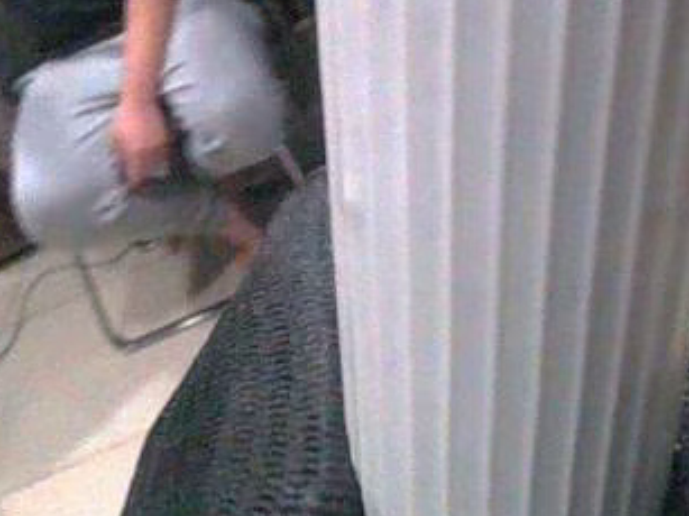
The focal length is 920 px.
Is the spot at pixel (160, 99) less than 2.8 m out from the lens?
Yes
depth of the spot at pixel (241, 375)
Approx. 0.068 m
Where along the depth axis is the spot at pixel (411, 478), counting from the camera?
Approx. 0.061 m
